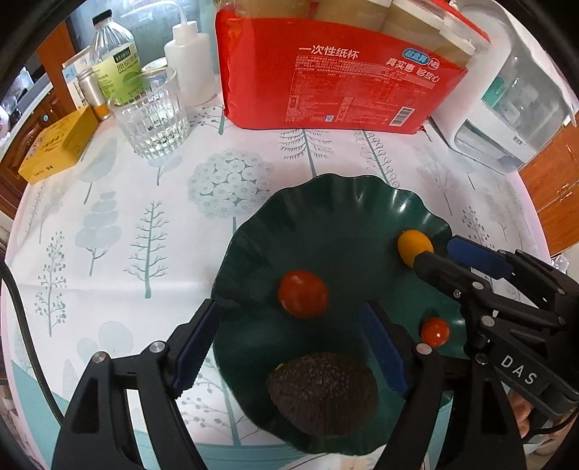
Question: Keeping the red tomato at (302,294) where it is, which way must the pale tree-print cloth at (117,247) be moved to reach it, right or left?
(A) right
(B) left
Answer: A

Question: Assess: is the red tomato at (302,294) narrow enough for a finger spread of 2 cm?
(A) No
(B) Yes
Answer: A

